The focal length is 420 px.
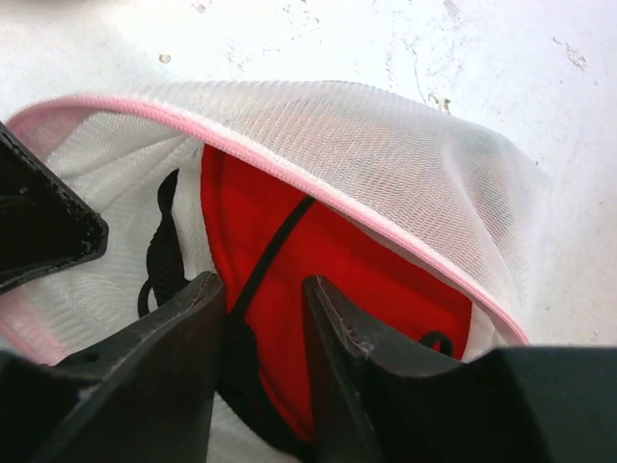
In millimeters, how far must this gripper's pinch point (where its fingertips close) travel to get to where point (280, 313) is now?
14

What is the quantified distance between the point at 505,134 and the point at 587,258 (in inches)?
3.98

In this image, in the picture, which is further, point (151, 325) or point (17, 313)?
point (17, 313)

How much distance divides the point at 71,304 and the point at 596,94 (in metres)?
0.417

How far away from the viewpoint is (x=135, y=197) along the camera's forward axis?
20.3cm

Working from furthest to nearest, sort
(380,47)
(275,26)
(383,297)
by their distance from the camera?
(380,47) → (275,26) → (383,297)

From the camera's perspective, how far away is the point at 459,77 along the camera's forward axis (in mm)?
314

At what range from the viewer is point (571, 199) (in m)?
0.314

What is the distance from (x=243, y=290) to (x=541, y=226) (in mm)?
232

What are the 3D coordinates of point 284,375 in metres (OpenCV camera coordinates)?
(-0.009, 0.051, 0.148)

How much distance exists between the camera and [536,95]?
33.8 cm

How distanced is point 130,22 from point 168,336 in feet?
0.720

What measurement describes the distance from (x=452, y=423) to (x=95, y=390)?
0.120ft

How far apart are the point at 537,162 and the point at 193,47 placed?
250 mm

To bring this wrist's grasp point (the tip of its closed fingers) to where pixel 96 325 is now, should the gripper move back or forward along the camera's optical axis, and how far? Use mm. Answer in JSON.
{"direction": "forward", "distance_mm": 32}

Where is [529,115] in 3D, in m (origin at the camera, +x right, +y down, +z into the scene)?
(0.165, -0.087, 0.327)

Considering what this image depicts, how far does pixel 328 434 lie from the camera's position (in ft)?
0.323

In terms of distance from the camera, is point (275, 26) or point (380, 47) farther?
point (380, 47)

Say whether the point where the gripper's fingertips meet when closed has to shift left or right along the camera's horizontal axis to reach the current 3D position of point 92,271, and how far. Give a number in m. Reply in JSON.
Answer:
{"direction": "left", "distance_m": 0.084}

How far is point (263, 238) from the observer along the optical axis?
156mm

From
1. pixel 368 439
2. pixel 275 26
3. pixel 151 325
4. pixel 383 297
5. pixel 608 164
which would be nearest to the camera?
pixel 368 439

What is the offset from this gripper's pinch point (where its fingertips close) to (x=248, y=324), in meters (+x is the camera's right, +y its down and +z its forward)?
(-0.005, 0.016, 0.002)

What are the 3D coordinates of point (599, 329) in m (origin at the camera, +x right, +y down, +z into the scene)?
(0.186, 0.063, 0.284)

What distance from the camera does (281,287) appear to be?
0.155 metres

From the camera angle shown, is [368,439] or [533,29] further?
[533,29]

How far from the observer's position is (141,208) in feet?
0.666

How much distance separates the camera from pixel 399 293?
0.551 ft
